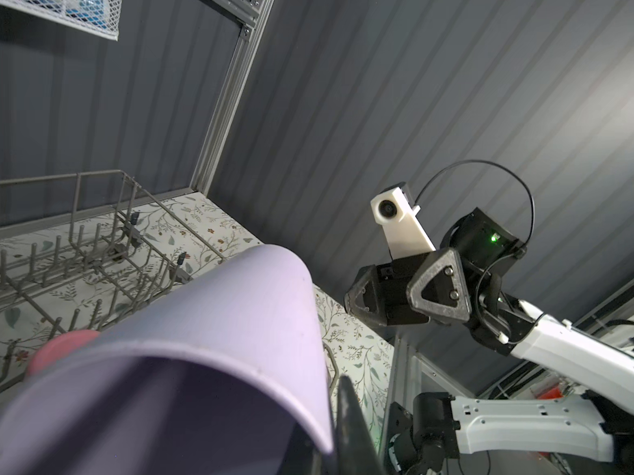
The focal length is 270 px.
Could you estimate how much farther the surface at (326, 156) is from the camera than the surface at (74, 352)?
It's 25.1 in deeper.

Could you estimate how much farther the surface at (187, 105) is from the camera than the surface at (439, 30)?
It's 4.8 in deeper.

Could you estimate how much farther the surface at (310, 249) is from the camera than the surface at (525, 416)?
It's 16.0 in deeper.

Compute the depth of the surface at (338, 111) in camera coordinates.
Depth: 25.9 in.

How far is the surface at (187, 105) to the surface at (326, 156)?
The distance is about 13.8 in.

